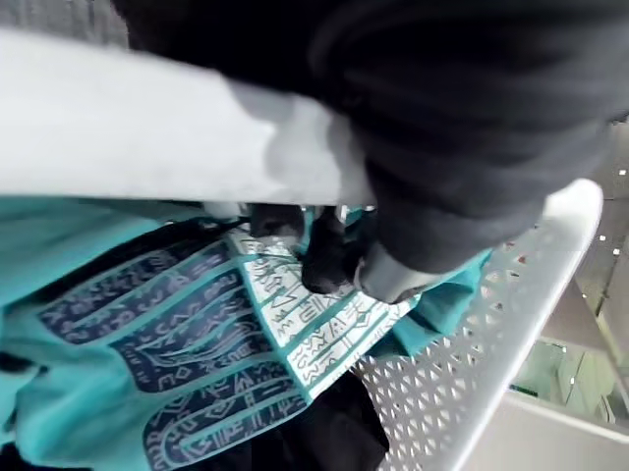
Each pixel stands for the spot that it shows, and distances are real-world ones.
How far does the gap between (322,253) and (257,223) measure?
0.03 metres

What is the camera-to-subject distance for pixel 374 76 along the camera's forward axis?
0.164 ft

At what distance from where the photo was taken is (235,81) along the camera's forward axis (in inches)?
2.11

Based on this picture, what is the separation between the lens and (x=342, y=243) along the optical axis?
0.358 feet

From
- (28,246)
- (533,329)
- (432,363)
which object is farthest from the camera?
(432,363)

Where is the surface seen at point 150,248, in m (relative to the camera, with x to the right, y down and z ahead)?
(-0.063, 0.001, 0.110)

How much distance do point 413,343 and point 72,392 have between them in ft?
0.56

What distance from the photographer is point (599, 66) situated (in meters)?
0.04

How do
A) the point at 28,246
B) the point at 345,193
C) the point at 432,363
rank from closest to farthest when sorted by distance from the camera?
the point at 345,193
the point at 28,246
the point at 432,363

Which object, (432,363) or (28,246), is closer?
(28,246)

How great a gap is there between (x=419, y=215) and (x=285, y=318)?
0.07 m

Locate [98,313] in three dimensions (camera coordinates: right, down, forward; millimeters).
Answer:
(-76, 23, 101)

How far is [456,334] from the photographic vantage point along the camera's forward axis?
0.19 metres

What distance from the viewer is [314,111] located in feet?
0.20

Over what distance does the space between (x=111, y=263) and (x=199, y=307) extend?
0.04m

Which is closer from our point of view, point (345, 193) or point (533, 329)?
point (345, 193)

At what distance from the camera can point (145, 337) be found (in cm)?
10.5

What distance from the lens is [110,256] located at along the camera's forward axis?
0.362ft

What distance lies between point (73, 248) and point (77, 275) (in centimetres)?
1.2

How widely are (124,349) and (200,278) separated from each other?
4.1cm

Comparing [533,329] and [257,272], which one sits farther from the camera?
[533,329]

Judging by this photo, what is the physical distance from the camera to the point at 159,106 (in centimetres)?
4.9

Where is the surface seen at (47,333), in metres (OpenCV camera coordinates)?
(-0.101, 0.032, 0.110)
